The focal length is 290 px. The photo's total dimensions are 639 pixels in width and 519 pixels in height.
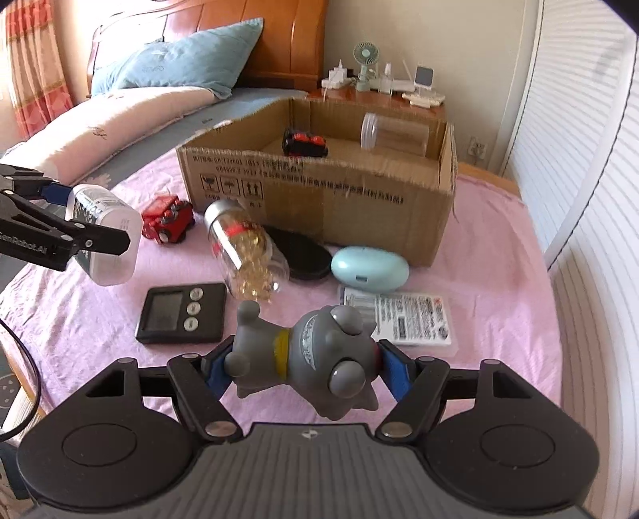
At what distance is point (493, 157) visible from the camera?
1062mm

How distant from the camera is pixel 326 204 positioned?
0.230 meters

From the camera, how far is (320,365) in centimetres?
10.8

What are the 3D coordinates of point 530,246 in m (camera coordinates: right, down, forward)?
(0.250, -0.032, 0.269)

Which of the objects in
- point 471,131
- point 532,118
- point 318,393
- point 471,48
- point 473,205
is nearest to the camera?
point 318,393

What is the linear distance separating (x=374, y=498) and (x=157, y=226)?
0.273 meters

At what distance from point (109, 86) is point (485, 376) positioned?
6.451ft

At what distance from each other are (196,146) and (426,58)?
113.9cm

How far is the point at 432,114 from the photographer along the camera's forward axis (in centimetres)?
81.3

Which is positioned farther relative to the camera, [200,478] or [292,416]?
[292,416]

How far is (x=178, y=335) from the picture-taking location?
0.614 ft

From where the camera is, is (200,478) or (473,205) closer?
(200,478)

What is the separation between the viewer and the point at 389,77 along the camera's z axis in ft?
2.937

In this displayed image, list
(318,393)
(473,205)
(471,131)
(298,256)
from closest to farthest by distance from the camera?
1. (318,393)
2. (298,256)
3. (473,205)
4. (471,131)

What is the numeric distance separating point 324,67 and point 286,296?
4.018ft

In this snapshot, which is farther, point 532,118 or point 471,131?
point 471,131

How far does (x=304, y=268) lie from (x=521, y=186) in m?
0.991

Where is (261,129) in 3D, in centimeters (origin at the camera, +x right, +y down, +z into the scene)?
(-6.6, -19.7, 36.5)

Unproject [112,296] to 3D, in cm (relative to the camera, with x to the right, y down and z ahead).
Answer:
(-17.4, 1.9, 21.9)

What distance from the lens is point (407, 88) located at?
3.050 ft

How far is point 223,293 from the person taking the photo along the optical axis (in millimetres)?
213

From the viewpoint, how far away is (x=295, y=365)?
11.2 cm

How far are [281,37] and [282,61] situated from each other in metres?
0.108
